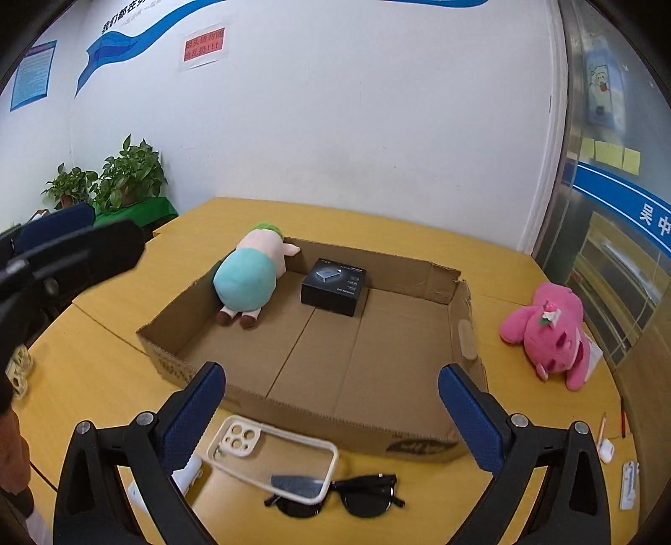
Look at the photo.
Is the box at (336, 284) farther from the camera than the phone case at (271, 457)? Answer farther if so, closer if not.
farther
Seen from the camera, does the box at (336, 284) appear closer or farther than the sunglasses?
farther
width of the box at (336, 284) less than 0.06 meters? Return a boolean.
false
